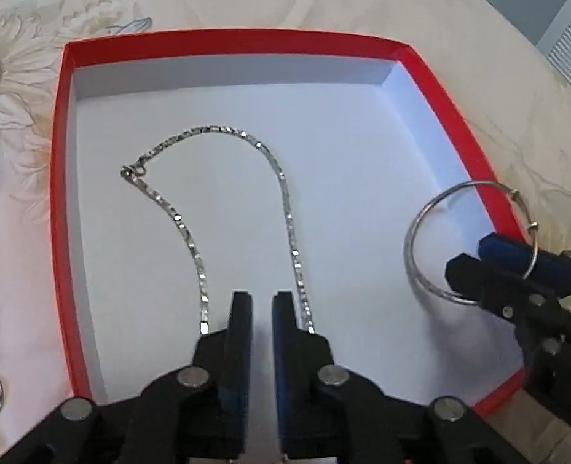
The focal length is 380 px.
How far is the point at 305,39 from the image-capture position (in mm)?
186

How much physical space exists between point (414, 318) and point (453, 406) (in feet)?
0.35

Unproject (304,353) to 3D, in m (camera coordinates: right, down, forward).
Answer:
(0.005, 0.031, 0.092)

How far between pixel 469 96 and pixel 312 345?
9.36 inches

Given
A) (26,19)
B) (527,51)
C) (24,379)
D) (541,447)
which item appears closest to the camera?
(24,379)

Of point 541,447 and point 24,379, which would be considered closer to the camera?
point 24,379

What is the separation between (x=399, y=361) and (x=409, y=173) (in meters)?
0.11

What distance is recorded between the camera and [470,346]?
17.2 cm

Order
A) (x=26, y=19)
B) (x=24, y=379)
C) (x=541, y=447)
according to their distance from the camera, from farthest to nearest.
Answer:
(x=26, y=19), (x=541, y=447), (x=24, y=379)

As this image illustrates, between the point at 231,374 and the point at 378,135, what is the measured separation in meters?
0.18

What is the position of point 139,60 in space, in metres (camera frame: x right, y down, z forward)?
(-0.072, -0.084, 0.162)

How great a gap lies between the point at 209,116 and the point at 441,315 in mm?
157

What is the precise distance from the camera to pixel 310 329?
15.8cm

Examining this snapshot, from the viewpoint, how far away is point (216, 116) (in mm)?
189

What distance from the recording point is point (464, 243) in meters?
0.20

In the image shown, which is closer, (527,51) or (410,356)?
(410,356)

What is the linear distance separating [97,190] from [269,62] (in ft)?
0.37

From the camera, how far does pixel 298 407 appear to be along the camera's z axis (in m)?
0.08

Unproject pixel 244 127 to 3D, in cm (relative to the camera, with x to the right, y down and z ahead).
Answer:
(-2.1, -5.4, 19.1)

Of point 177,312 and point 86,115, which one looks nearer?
point 177,312

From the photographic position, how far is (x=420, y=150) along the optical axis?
0.728ft

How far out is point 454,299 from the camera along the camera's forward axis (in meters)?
0.18

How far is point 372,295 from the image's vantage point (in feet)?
0.57
